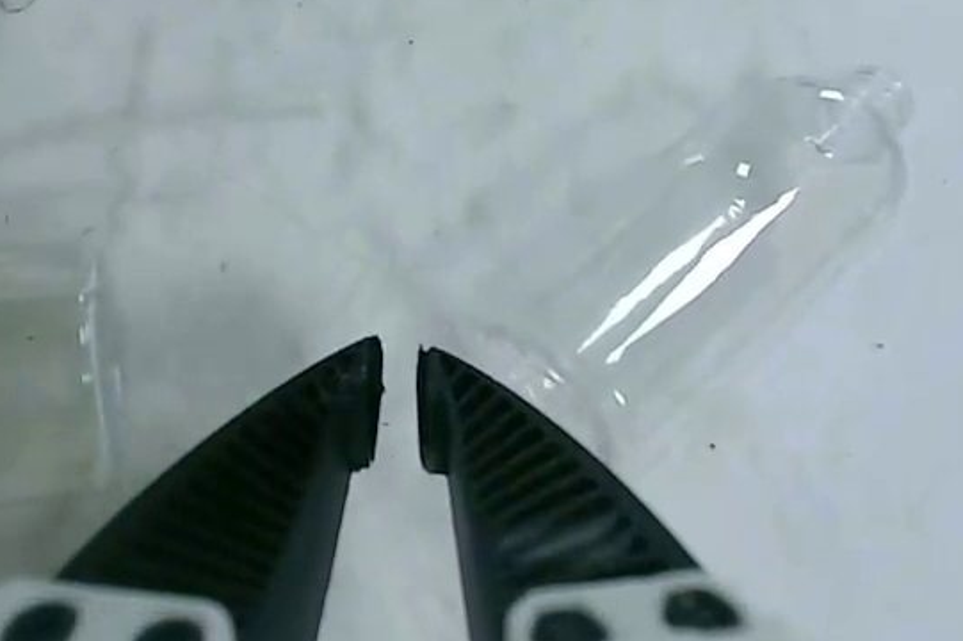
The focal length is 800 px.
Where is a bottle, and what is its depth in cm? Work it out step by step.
Position in the image: (723, 227)
Opposite edges: (639, 162), (774, 323)
Apparent size = sqrt((774 - 639)^2 + (323 - 162)^2) = 210 px
True size ≈ 4.8 cm
Depth = focal length * true size / apparent size = 800 * 4.8 / 210 = 18.3 cm
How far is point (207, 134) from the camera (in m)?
0.164
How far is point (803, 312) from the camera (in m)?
0.186
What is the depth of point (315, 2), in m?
0.178
